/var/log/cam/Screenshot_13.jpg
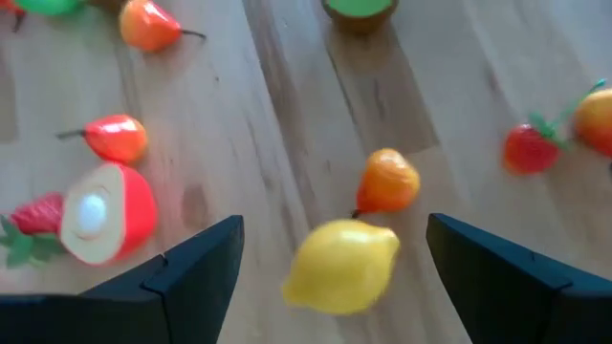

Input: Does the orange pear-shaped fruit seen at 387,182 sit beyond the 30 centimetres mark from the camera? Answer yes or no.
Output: No
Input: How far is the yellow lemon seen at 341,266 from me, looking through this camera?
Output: 13.6 centimetres
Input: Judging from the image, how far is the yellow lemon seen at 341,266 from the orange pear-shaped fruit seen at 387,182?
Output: 4.8 centimetres
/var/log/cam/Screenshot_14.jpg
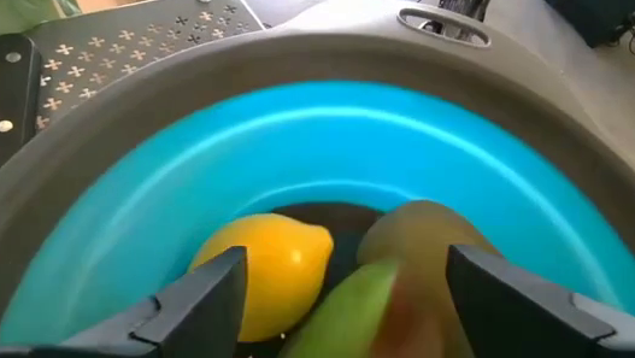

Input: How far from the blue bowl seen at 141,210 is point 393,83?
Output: 9.5 centimetres
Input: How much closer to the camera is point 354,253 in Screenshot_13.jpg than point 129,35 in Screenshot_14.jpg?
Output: 7.9 centimetres
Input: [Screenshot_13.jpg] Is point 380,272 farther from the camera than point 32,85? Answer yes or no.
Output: No
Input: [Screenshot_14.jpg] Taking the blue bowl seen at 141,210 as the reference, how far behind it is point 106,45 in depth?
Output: 9.1 centimetres
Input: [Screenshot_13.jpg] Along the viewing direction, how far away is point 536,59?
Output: 17.8 centimetres
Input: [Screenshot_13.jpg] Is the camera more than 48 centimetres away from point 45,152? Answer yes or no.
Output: No
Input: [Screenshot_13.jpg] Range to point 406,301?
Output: 16.8 centimetres
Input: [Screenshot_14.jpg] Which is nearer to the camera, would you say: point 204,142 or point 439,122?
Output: Point 204,142
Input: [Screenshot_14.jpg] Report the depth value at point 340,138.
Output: 15.0 centimetres
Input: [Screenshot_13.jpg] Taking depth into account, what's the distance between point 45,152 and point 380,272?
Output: 23.8 centimetres
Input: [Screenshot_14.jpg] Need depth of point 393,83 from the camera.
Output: 14.2 centimetres
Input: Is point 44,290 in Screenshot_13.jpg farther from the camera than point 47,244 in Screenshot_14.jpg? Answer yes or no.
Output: Yes
